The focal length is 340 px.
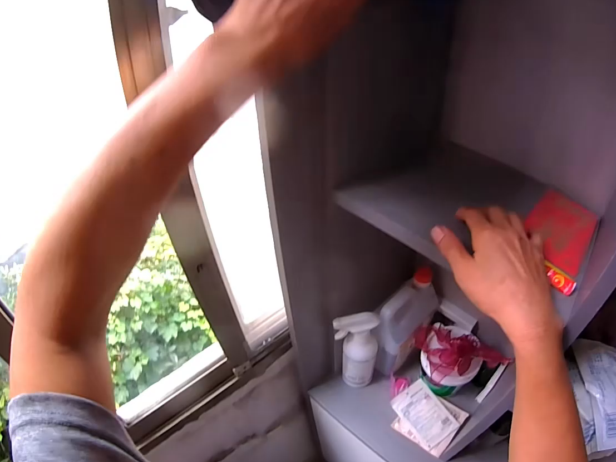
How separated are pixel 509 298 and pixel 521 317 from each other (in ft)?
0.06

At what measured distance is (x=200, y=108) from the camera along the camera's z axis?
176 mm

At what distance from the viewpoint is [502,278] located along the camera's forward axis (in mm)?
246

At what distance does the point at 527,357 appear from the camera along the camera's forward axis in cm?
21.5

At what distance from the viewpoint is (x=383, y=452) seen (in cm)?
57.1

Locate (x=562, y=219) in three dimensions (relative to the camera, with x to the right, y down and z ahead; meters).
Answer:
(0.316, -0.019, 0.341)

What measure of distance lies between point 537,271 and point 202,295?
38.8cm

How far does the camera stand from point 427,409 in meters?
0.61

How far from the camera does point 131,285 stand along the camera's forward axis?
88.21 inches

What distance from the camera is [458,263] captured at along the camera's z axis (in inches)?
11.15

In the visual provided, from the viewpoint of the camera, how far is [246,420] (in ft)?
2.10

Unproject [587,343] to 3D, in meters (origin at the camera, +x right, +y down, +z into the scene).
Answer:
(0.346, 0.140, 0.303)

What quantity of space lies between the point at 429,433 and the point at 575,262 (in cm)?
48.0

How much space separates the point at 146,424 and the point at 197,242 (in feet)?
1.14

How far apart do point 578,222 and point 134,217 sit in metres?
0.47

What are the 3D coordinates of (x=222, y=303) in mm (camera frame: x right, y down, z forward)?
(-119, 99, 456)

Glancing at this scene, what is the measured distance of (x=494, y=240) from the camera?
0.871ft
